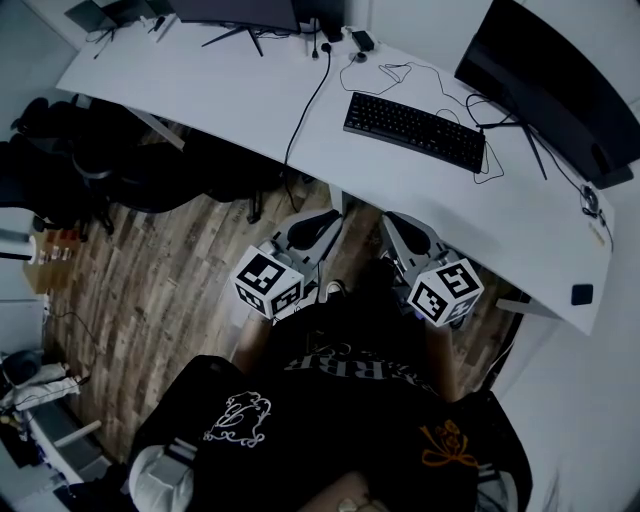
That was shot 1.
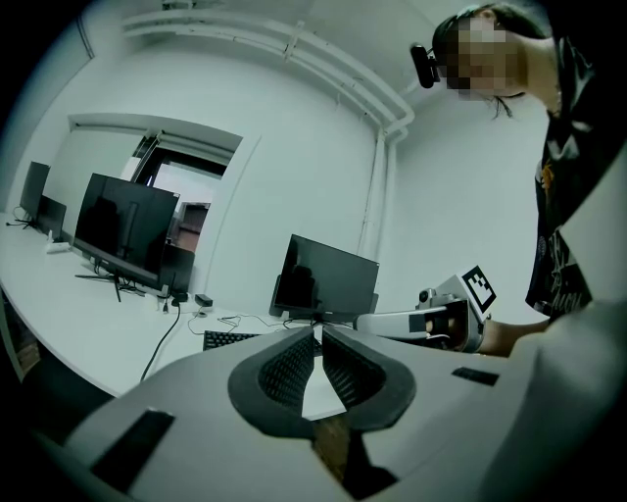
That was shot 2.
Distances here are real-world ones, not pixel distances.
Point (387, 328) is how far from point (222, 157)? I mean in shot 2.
About 1.34 m
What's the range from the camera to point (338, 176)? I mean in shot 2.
About 1.13 m
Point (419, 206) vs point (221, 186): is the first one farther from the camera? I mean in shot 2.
Yes
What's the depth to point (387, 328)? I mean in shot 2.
About 0.14 m
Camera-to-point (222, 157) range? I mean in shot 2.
About 0.89 m
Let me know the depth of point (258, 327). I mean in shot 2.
About 0.61 m
